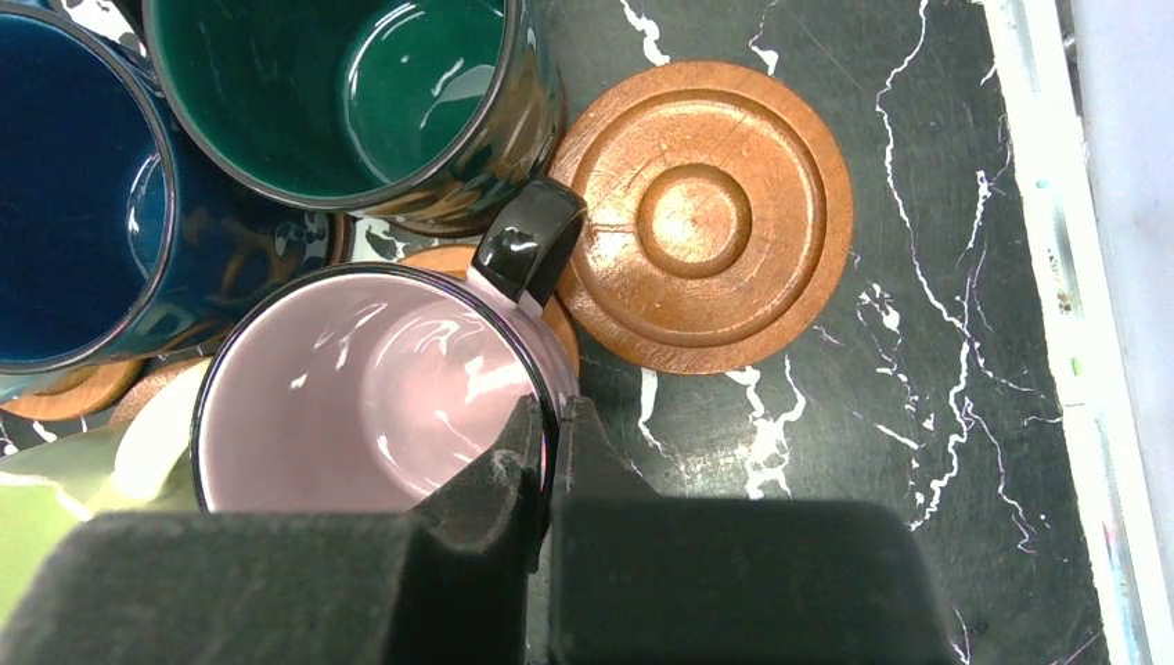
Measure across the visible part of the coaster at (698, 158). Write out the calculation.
Real size ~ 10.8 cm
Opposite edges: (693, 63), (714, 371)
Size in pixels = sqrt((714 - 693)**2 + (371 - 63)**2) = 309 px
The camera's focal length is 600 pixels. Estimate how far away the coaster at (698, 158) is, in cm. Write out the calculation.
Distance from the camera = focal length * real size / size in pixels = 600 * 10.8 / 309 = 21.0 cm
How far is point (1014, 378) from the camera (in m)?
0.220
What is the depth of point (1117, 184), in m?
0.236
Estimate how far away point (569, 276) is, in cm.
21.7
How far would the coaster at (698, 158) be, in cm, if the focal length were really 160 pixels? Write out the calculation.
Distance from the camera = focal length * real size / size in pixels = 160 * 10.8 / 309 = 5.6 cm
